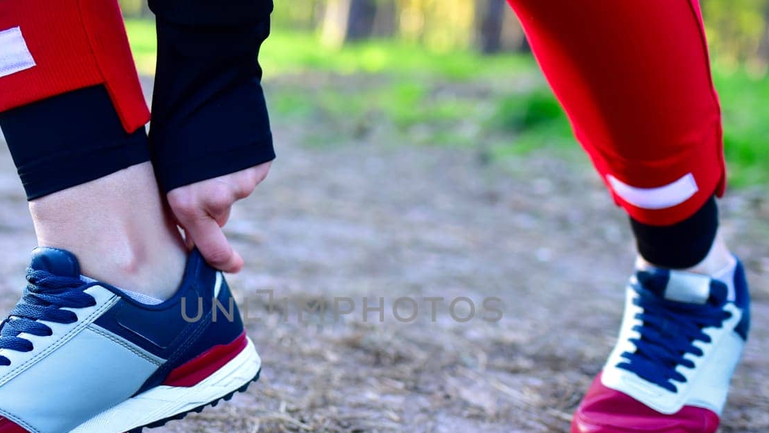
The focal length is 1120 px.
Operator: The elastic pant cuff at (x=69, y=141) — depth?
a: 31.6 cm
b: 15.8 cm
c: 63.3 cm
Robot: c
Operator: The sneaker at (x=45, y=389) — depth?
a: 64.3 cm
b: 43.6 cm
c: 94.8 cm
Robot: a
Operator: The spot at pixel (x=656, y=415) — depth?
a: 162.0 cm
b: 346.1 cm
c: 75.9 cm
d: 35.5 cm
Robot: c
